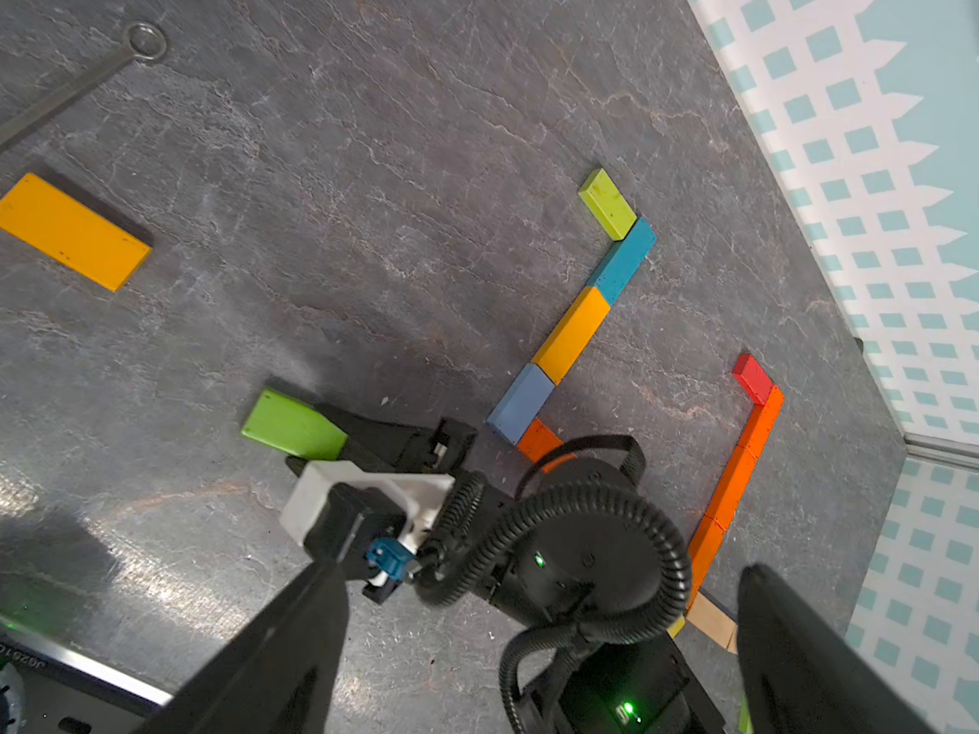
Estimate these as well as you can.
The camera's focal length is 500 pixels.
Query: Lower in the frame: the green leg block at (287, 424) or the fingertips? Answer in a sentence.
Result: In the frame, the fingertips appear lower than the green leg block at (287, 424).
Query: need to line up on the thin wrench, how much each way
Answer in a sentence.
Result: Shift it 22.9 cm to the left and 8.9 cm up.
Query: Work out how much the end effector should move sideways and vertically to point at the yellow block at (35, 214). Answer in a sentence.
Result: Move the gripper 25.9 cm to the left and 1.4 cm up.
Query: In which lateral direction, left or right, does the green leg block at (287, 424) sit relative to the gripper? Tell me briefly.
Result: Left, no doubt.
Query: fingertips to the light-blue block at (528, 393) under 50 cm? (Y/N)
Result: Y
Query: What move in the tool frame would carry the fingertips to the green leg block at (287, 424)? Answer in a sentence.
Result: The hand-frame displacement from the fingertips to the green leg block at (287, 424) is 16.0 cm to the left, 11.6 cm down and 19.1 cm forward.
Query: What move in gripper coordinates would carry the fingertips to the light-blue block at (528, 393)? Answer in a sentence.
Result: The fingertips will meet the light-blue block at (528, 393) after a gripper-frame move of 0.7 cm to the left, 16.2 cm down and 28.6 cm forward.
